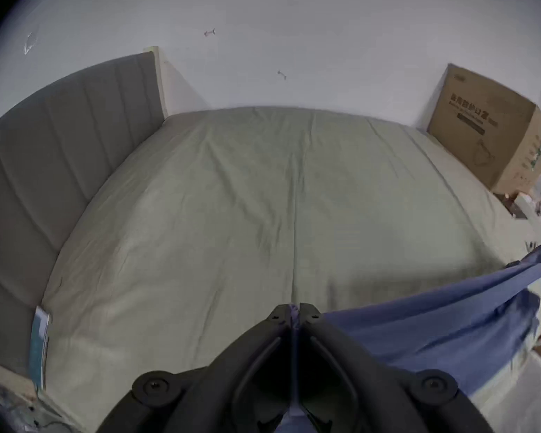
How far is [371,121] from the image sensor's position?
832mm

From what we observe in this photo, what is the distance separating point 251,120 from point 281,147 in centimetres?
27.9

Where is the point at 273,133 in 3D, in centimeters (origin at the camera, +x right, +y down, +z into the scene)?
(0.6, -27.5, 62.3)

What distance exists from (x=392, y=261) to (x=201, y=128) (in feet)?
2.420

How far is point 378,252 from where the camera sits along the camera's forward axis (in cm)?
30.1

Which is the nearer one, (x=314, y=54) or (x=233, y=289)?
(x=233, y=289)

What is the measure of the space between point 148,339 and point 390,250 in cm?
40.7

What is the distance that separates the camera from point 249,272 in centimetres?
28.1

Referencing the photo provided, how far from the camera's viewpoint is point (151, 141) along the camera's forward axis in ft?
2.107

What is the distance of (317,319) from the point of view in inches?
3.40

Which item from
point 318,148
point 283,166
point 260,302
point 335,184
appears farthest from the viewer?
point 318,148

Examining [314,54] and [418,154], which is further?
[314,54]

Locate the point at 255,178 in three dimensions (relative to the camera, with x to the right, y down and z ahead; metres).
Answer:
(-0.034, -0.085, 0.442)

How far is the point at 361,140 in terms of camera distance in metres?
0.630

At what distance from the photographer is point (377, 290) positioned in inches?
9.95

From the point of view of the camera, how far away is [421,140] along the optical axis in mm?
729

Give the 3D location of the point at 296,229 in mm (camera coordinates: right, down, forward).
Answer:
(44, 23, 337)

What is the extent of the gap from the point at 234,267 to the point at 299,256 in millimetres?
100

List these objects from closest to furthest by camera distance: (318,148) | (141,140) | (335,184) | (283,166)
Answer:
(335,184) → (283,166) → (318,148) → (141,140)

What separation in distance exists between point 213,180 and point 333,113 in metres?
0.740

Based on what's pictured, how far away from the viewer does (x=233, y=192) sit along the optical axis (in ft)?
1.328

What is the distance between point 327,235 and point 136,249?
0.343 metres

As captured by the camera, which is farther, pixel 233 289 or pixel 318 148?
pixel 318 148
